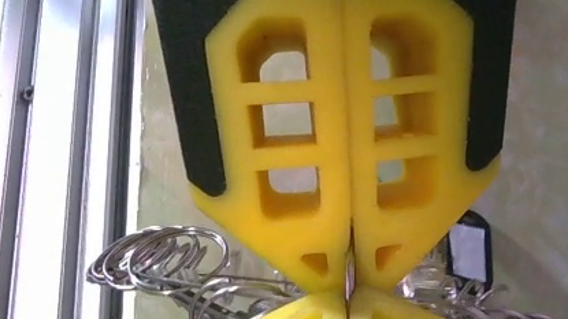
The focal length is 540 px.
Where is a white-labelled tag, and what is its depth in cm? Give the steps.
Pixel: (475, 253)
Endpoints: (448, 250), (490, 250)
Size in pixels = 490 - 448 = 42 px
Physical size ≈ 2.0 cm
Distance from the camera = focal length · physical size / size in pixels = 540 · 2.0 / 42 = 25.7 cm
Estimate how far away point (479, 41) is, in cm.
7.9
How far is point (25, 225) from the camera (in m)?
0.250
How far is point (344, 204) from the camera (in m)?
0.086
